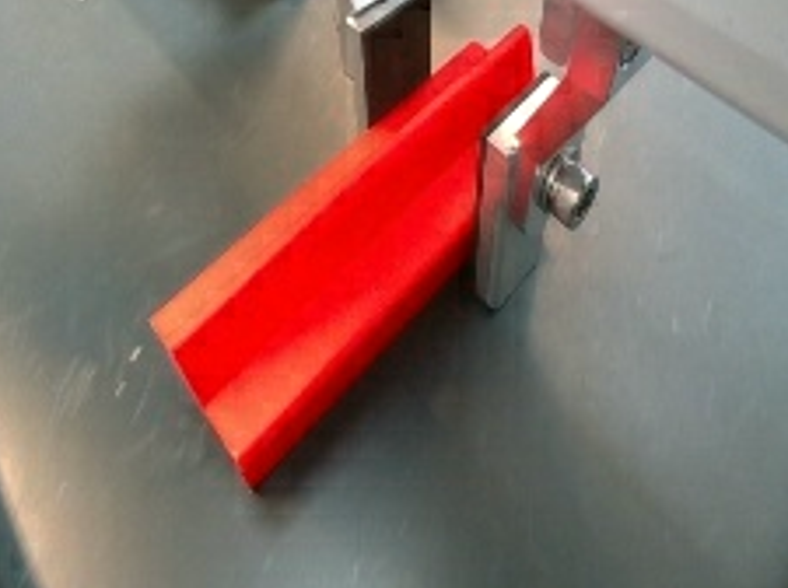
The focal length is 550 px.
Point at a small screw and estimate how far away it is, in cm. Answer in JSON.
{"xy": [565, 190], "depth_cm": 12.2}
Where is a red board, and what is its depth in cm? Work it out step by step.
Location: (288, 316)
Edges: (203, 403), (530, 76)
Size in pixels = √((530 - 203)² + (403 - 76)²) = 462 px
Actual size ≈ 11.0 cm
Depth = focal length × actual size / size in pixels = 550 × 11.0 / 462 = 13.1 cm
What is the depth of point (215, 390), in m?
0.121
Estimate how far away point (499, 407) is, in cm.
12.7
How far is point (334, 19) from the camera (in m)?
0.194
